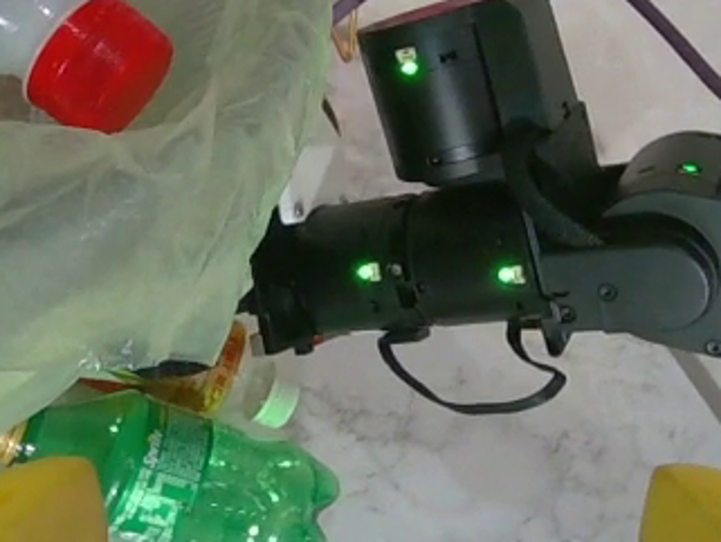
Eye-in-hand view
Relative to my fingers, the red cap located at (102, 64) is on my left.
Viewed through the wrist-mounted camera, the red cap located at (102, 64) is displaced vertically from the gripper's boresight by 1.1 cm up.
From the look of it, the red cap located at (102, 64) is 18.8 cm from the camera.
